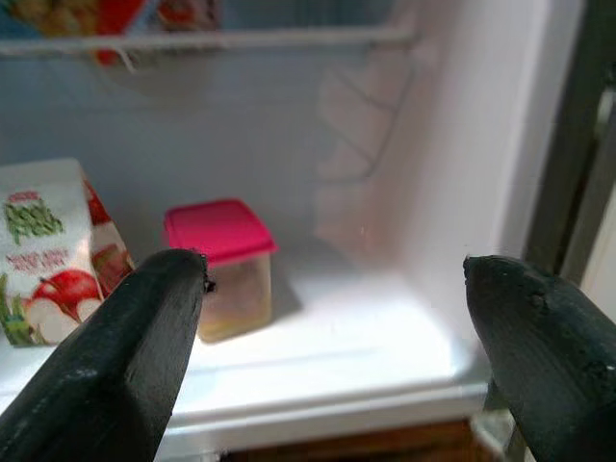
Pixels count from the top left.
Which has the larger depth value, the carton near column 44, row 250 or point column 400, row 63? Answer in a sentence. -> Of the carton near column 44, row 250 and point column 400, row 63, the camera is farther from point column 400, row 63.
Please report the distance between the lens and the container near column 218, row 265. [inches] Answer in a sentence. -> Looking through the camera, the container near column 218, row 265 is about 9.4 in away.
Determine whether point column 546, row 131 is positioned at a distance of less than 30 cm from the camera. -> yes
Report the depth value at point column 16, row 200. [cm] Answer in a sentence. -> The distance from the camera to point column 16, row 200 is 24.4 cm.
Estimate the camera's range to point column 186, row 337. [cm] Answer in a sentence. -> Point column 186, row 337 sits 8.6 cm from the camera.
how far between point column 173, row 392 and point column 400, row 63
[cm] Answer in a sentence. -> Taking depth into account, point column 173, row 392 and point column 400, row 63 are 27.7 cm apart.
